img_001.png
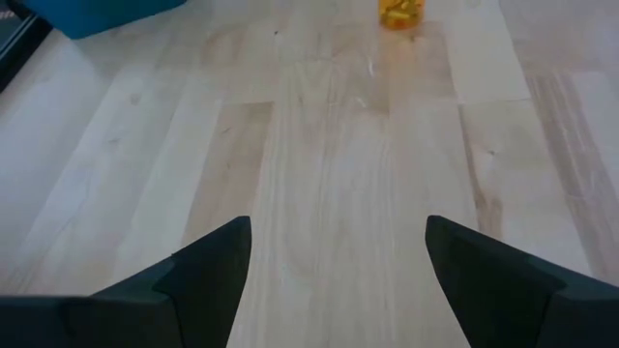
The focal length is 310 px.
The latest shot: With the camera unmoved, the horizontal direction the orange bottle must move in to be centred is left.
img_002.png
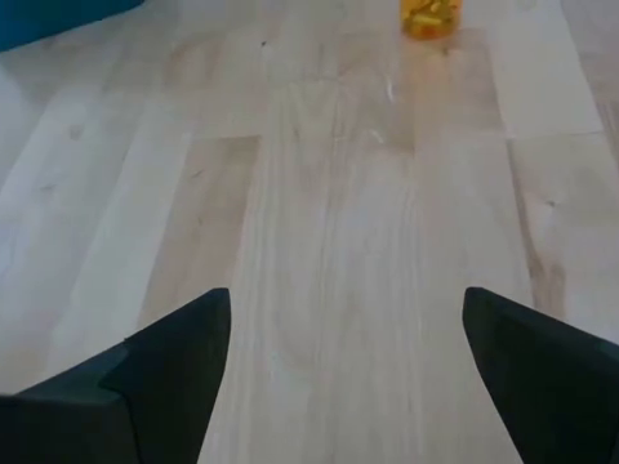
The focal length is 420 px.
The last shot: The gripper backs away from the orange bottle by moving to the left.
